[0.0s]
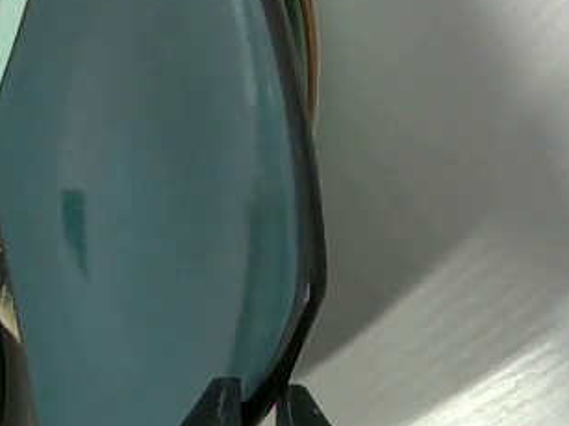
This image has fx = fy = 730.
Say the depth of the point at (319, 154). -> about 0.22 m
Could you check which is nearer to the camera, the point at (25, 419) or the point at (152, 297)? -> the point at (152, 297)
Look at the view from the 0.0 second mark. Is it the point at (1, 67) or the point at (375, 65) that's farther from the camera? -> the point at (1, 67)
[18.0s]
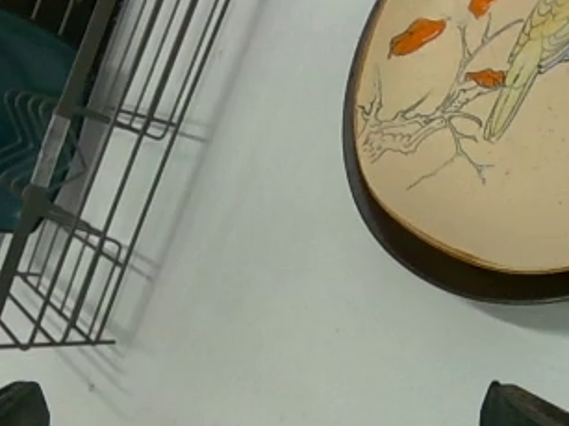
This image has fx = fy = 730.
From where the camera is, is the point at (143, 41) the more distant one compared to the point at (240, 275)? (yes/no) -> yes
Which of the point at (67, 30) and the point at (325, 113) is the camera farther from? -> the point at (67, 30)
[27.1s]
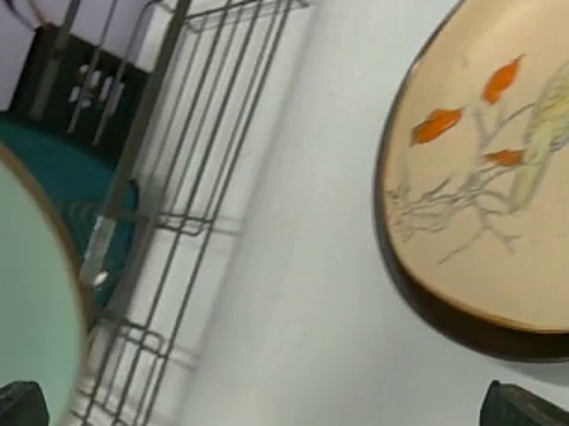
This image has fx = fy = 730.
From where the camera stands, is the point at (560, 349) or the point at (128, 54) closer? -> the point at (560, 349)
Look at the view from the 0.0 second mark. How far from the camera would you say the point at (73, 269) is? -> about 0.24 m
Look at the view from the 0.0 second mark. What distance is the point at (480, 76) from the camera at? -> about 0.19 m
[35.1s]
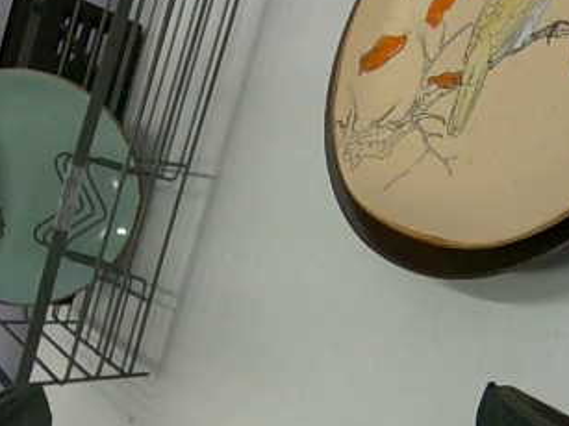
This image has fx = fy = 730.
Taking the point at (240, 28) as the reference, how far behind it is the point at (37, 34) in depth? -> about 0.10 m
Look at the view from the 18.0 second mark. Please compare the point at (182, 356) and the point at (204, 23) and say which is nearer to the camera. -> the point at (182, 356)
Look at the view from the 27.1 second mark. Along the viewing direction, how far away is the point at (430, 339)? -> about 0.39 m
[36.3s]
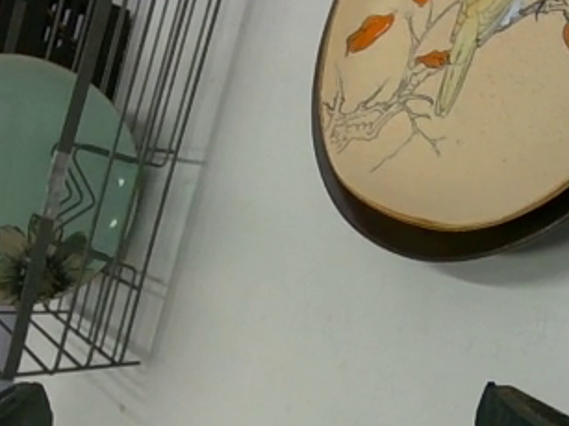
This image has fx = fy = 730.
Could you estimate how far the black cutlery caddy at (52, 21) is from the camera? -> about 0.71 m
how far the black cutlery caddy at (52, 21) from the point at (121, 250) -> about 0.24 m
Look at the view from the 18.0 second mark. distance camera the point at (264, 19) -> about 0.53 m
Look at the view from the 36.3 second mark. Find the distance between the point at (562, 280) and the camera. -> about 0.30 m
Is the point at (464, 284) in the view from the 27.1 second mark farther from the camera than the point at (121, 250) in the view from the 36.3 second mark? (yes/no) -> no
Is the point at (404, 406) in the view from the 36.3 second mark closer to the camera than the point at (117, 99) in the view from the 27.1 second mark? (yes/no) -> yes
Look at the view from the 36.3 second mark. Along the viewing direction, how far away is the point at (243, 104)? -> about 0.54 m
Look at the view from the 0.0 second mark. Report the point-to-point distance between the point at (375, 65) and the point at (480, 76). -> about 0.03 m
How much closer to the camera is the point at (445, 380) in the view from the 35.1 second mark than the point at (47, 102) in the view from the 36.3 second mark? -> 0.24 m
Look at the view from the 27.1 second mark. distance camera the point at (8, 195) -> about 0.26 m
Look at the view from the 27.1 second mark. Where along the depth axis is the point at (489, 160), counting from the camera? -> about 0.37 m
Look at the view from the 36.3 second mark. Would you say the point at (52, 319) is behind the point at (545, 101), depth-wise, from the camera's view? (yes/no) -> yes
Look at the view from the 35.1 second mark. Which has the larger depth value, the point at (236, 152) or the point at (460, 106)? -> the point at (236, 152)
